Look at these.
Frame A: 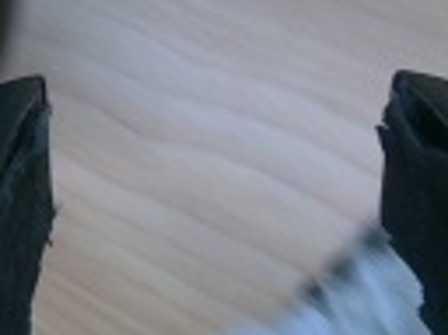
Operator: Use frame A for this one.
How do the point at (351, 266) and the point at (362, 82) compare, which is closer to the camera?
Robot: the point at (351, 266)
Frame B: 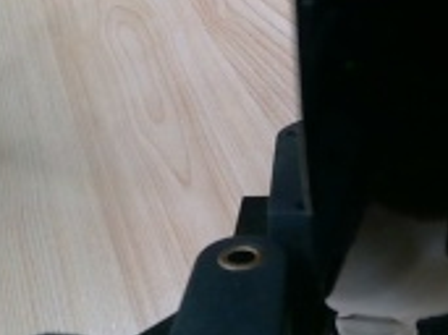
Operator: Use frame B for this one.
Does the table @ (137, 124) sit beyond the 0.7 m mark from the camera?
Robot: no
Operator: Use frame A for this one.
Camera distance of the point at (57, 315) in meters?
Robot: about 0.188 m
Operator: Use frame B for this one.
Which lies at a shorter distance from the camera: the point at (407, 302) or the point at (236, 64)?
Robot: the point at (407, 302)
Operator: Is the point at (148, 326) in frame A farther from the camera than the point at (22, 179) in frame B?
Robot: no
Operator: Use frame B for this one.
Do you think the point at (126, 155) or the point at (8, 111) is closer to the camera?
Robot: the point at (126, 155)
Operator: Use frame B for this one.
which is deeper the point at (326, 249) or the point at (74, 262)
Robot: the point at (74, 262)
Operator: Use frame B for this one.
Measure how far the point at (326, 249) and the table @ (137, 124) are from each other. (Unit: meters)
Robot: about 0.261 m
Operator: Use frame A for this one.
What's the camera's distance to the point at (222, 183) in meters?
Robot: about 0.200 m
